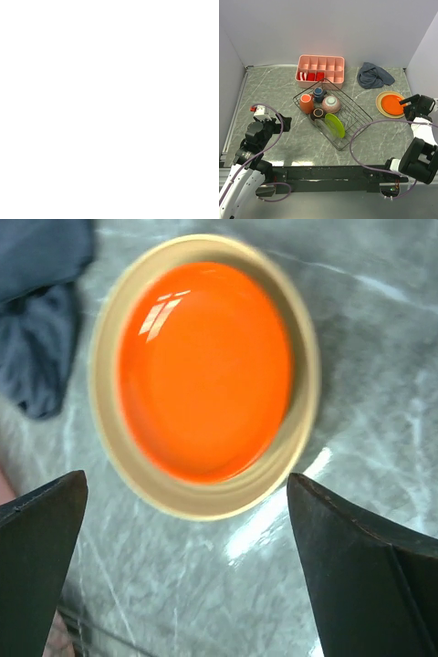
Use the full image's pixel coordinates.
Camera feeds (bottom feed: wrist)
If we only count the gripper's forward direction, how far is the tan plate near (x=102, y=393) from the fingertips?
A: 0.227 m B: 0.151 m
B
Relative to the TCP, is the tan plate near (x=102, y=393) off to the right?
A: Yes B: No
B
